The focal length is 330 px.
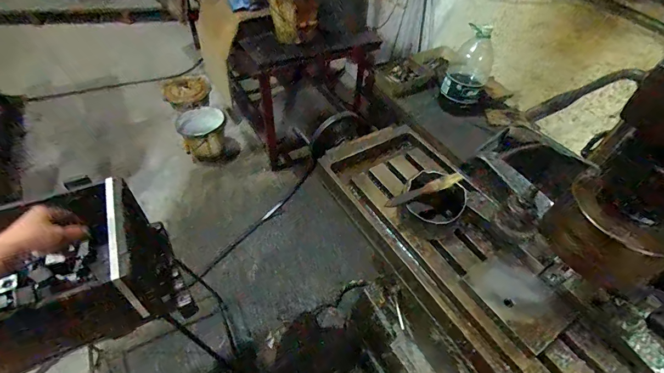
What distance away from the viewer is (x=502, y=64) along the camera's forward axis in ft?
5.99

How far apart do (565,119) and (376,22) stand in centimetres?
121.6

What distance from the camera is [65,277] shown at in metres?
0.60

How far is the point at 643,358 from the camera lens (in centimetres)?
41.4

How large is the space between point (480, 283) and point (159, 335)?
1193 mm

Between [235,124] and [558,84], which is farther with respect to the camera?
[235,124]

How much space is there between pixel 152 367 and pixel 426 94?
5.311 feet

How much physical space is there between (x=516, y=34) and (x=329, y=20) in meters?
0.99

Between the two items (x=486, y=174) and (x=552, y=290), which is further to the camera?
(x=486, y=174)

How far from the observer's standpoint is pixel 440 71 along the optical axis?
5.685ft

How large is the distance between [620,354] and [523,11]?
174.0cm

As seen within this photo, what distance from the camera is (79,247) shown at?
646mm

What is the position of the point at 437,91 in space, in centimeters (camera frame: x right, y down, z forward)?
(53.2, -47.9, 165.5)

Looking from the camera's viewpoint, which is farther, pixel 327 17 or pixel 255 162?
pixel 255 162

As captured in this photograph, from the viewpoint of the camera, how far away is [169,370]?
1.19 meters

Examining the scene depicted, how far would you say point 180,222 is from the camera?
1803mm

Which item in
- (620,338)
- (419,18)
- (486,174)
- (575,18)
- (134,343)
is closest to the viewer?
(620,338)

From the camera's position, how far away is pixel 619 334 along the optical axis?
16.87 inches

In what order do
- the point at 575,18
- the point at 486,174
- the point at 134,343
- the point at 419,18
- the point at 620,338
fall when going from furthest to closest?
the point at 419,18 → the point at 575,18 → the point at 134,343 → the point at 486,174 → the point at 620,338

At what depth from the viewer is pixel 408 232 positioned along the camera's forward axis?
569 mm

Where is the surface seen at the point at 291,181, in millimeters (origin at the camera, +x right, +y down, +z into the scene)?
(-209, -24, 1704)

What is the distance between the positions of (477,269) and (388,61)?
6.413ft

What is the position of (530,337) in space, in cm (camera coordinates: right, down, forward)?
(27.0, 20.5, 44.7)
